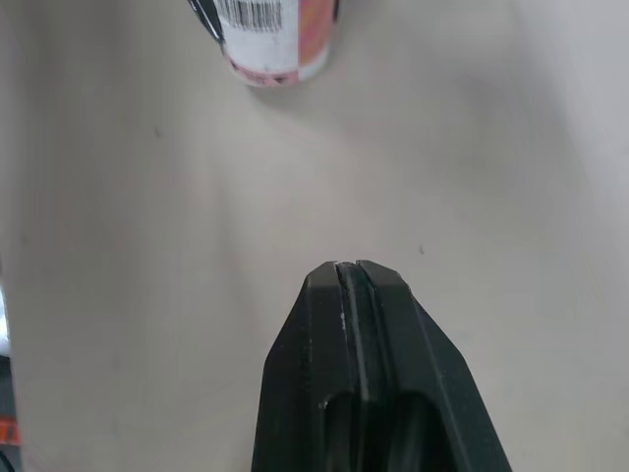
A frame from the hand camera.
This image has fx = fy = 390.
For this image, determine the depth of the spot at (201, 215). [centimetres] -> It's 17.4 centimetres away.
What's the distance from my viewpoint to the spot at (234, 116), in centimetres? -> The depth is 18.6 centimetres.
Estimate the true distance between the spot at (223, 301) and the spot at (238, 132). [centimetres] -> Roughly 8.0 centimetres.
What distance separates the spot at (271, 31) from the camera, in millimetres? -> It's about 152 millimetres away.
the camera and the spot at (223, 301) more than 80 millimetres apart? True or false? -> True
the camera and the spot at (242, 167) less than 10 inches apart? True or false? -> True
